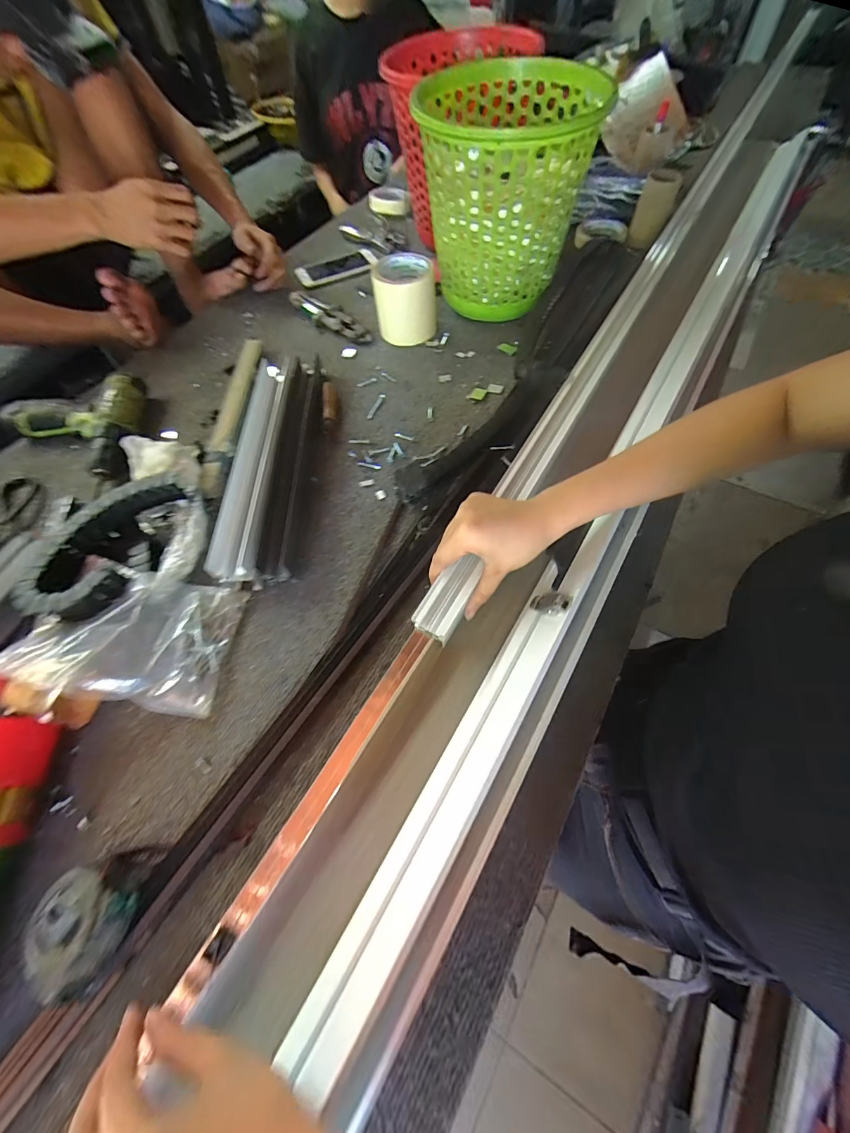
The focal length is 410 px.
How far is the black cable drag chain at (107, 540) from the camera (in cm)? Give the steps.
Edges: (23, 616), (185, 484)
True size ≈ 23.6 cm
Size in pixels = sqrt((185 - 23)^2 + (616 - 484)^2) = 209 px
Depth = focal length * true size / size in pixels = 410 * 23.6 / 209 = 46.3 cm
